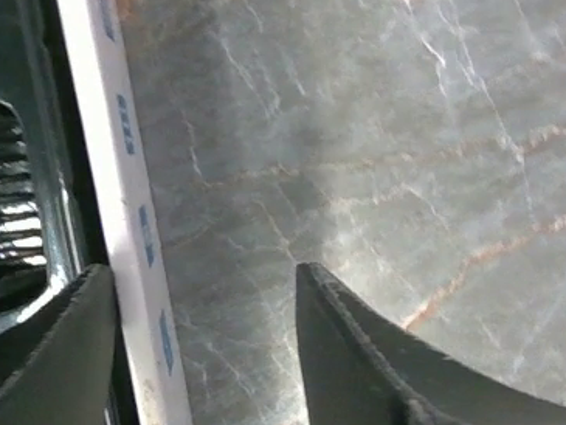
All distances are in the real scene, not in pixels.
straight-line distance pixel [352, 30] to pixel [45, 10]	9.4 centimeters
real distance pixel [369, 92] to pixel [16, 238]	11.1 centimeters
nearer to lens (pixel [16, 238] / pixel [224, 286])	Pixel [16, 238]
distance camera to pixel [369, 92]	20.5 centimeters
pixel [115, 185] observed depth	14.4 centimeters
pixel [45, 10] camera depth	14.3 centimeters
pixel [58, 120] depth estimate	14.6 centimeters
